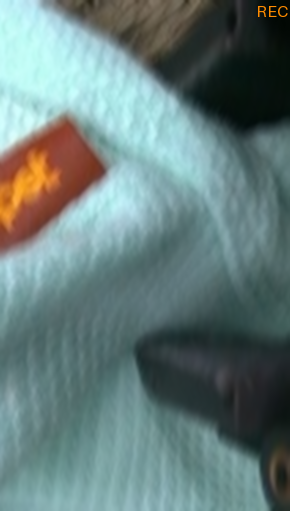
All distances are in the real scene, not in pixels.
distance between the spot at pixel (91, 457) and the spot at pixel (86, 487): 0.4cm
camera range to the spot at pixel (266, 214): 8.3cm
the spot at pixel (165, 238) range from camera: 7.7cm
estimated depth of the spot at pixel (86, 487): 8.7cm
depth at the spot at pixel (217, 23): 7.4cm
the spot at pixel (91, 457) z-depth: 8.7cm
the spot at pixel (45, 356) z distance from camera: 7.5cm
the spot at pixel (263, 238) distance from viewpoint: 8.3cm
